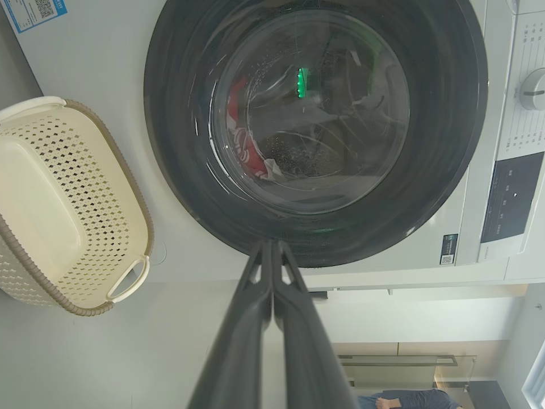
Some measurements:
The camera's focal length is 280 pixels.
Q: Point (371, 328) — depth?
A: 322.4 centimeters
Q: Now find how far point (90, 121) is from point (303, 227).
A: 36.4 centimeters
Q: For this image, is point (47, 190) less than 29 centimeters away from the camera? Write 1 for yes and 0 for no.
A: 0
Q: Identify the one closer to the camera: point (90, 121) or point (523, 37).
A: point (523, 37)
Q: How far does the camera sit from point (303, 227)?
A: 46.5 centimeters
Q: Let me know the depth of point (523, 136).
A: 39.2 centimeters
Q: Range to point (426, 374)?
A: 345.9 centimeters
